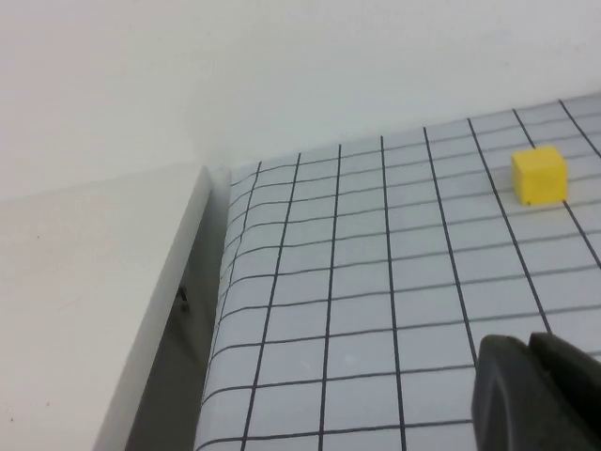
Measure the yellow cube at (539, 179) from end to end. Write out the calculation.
Physical span ~ 4.8 cm
Edge pixels: (539, 147), (539, 205)
Span in the image = 205 - 147 = 58 px
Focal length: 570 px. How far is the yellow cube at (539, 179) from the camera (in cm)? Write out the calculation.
Depth = focal length * physical span / span in the image = 570 * 4.8 / 58 = 47.2 cm
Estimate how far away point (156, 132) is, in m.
0.679
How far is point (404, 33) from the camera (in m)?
0.602
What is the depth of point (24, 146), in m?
0.694
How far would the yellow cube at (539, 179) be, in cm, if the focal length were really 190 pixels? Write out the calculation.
Depth = focal length * physical span / span in the image = 190 * 4.8 / 58 = 15.7 cm
